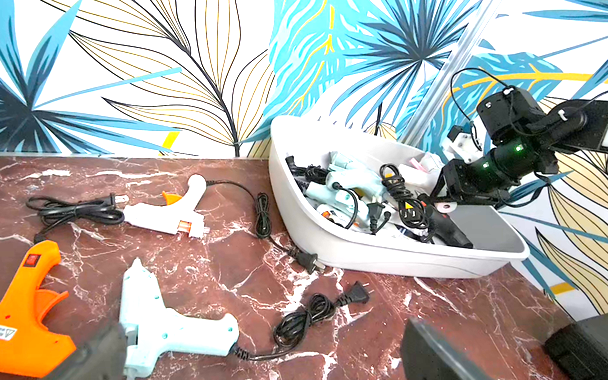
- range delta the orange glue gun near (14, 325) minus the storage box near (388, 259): -24cm
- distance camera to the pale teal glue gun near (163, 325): 27cm
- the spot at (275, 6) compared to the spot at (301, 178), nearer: The spot at (275, 6)
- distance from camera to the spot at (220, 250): 40cm
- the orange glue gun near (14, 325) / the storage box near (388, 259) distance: 43cm
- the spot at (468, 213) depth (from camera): 70cm
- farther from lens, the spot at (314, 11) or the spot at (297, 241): The spot at (314, 11)
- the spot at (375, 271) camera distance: 48cm
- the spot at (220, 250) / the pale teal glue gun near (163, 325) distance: 14cm
